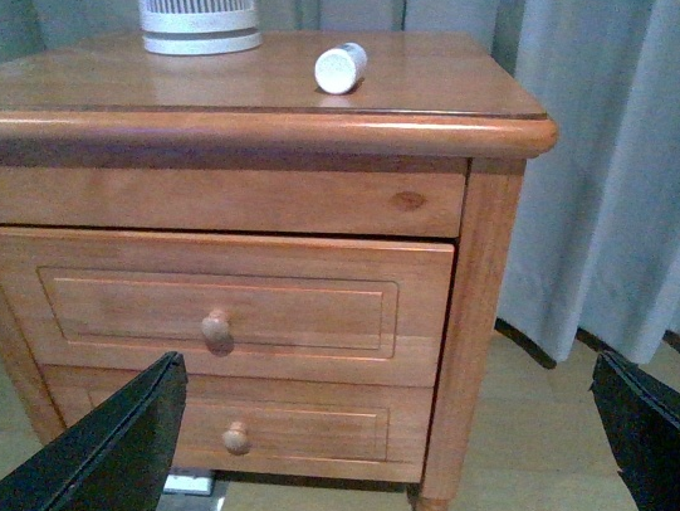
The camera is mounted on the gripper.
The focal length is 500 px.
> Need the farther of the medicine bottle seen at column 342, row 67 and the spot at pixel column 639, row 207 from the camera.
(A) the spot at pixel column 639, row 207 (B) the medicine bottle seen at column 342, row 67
A
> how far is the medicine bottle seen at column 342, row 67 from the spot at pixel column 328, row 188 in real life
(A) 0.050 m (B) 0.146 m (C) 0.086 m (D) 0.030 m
C
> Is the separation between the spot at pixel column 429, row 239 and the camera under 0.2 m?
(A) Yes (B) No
B
